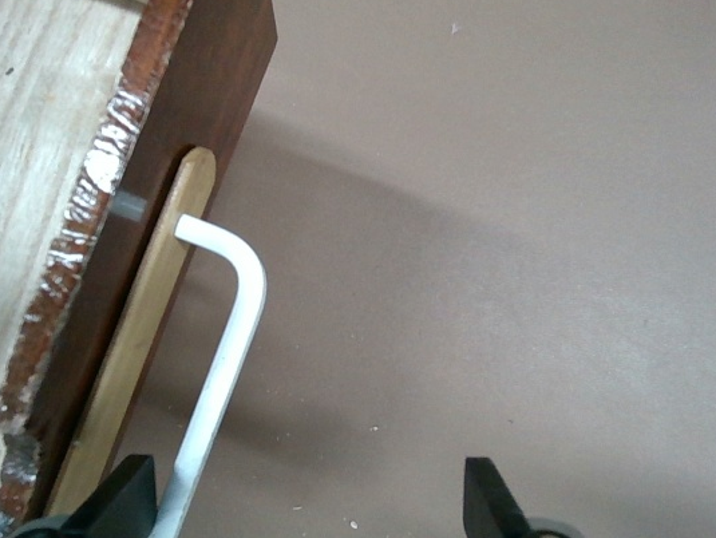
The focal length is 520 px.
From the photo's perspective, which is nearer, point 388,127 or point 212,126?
point 212,126

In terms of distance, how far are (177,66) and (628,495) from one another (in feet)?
1.00

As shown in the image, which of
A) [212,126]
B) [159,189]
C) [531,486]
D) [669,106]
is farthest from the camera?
[669,106]

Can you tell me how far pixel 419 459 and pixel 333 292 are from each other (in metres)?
0.10

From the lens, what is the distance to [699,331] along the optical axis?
291 millimetres

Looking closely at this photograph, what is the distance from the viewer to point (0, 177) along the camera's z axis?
176 millimetres

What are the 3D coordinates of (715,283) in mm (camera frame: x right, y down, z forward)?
(200, 8, 294)

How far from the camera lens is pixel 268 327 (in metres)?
0.29

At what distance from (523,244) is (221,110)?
0.20 m

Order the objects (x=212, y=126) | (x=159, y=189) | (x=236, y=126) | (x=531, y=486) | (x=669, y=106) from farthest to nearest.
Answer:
1. (x=669, y=106)
2. (x=531, y=486)
3. (x=236, y=126)
4. (x=212, y=126)
5. (x=159, y=189)

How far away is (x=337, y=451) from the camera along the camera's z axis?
28.4 centimetres

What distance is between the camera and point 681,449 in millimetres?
284

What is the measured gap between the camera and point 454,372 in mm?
288

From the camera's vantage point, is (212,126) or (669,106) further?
(669,106)

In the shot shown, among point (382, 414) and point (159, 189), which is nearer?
point (159, 189)

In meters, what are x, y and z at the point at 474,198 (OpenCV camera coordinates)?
(0.066, -0.040, 0.298)

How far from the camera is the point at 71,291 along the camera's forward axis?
0.318 ft

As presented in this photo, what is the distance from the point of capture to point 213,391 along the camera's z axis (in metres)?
0.13

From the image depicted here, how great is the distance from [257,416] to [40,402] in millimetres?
196

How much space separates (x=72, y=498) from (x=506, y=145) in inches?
10.57

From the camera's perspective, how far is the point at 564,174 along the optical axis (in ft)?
0.98

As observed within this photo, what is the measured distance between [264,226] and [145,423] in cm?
12.9

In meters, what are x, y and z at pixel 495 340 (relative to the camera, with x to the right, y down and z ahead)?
(0.077, 0.040, 0.290)
